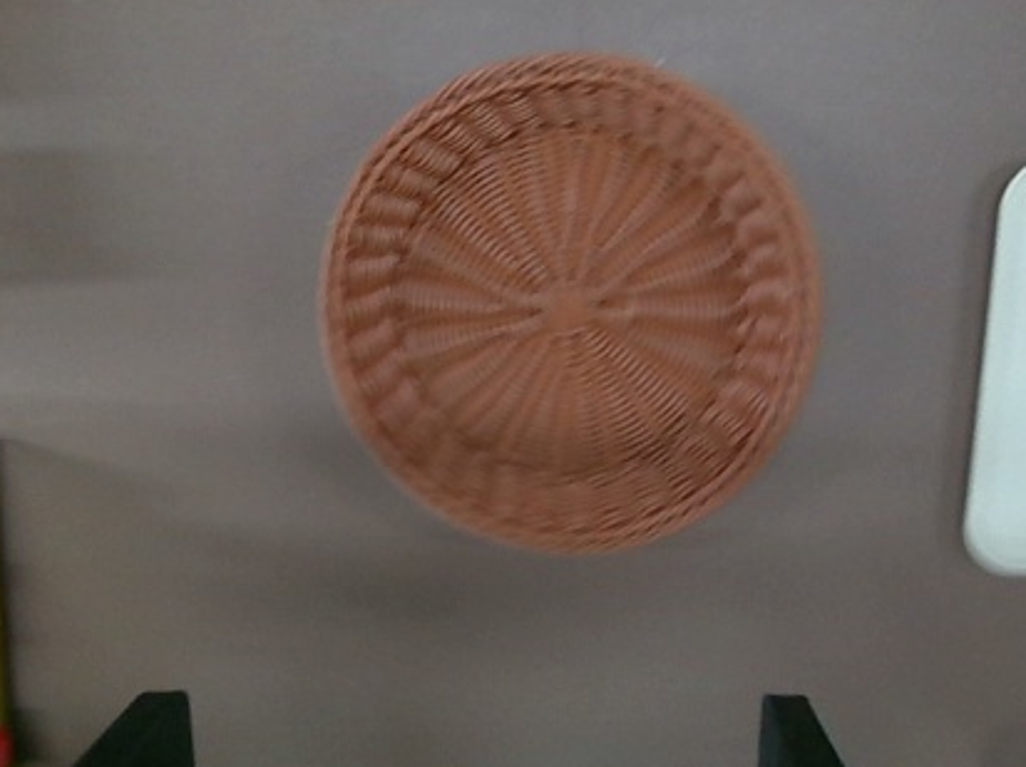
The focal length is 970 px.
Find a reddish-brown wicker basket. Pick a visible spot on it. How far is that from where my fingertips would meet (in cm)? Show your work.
Where the fingertips would meet: at (484, 708), depth ≈ 16.3 cm
Reddish-brown wicker basket: at (575, 269), depth ≈ 60.1 cm
Forward = object depth - fingertip depth = 60.1 - 16.3 = 43.8 cm
Right of the fingertips ≈ 2.4 cm
Down from the fingertips ≈ -13.4 cm
Distance = √(forward² + right² + down²) = √(43.8² + 2.4² + (-13.4)²) = 45.9 cm
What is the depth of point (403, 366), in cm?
61.6
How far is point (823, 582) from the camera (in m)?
0.645
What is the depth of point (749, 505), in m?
0.638
